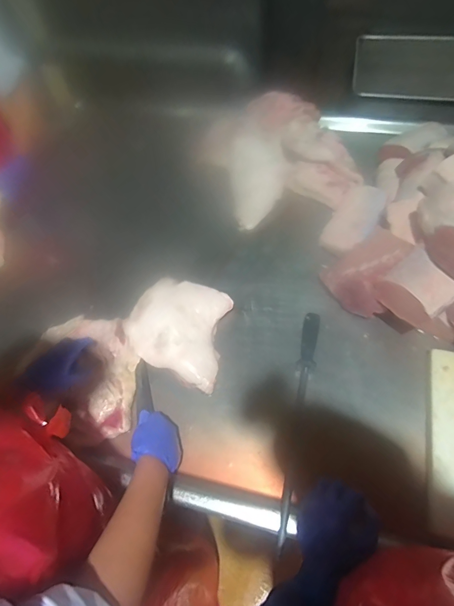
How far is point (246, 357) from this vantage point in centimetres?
71.2

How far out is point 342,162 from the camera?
926 millimetres

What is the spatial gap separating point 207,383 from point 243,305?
0.19 m

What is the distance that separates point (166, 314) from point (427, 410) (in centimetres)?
49.7

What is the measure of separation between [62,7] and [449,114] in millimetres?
1894

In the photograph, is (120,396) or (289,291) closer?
(120,396)

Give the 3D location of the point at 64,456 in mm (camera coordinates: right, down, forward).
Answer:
(-218, 206, 489)

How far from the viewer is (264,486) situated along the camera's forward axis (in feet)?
1.94

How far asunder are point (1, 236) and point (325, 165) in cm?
85.2

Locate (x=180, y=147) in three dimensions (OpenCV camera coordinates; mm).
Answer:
(-128, -428, 1004)

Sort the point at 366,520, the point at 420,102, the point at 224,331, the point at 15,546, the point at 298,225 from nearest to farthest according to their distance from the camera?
the point at 15,546 → the point at 366,520 → the point at 224,331 → the point at 298,225 → the point at 420,102

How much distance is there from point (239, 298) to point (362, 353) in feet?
0.90

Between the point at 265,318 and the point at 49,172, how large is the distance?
0.73m

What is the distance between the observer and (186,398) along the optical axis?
2.218 feet

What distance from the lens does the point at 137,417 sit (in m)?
0.64

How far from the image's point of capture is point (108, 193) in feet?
3.42

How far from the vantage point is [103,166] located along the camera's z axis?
3.385 feet

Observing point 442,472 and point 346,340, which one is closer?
point 442,472

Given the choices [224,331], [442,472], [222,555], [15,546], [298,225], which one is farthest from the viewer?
[222,555]

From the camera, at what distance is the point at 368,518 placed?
0.51 meters

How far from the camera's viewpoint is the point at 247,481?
1.966 feet

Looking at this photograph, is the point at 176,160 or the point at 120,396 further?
the point at 176,160

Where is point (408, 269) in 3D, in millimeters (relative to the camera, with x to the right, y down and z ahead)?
(326, -61, 652)
